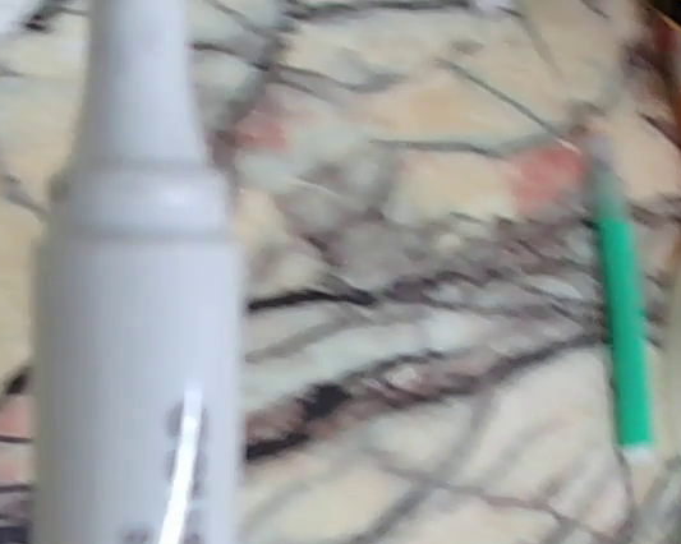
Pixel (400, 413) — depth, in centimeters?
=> About 25.3 cm.
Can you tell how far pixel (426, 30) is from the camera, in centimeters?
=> 29.4 cm from the camera.
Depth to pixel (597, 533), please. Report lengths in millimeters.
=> I'd estimate 318 mm.
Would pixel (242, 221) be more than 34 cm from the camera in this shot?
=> Nope.
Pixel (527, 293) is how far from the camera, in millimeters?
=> It's about 305 mm away.
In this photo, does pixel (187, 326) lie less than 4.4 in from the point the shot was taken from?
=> Yep.
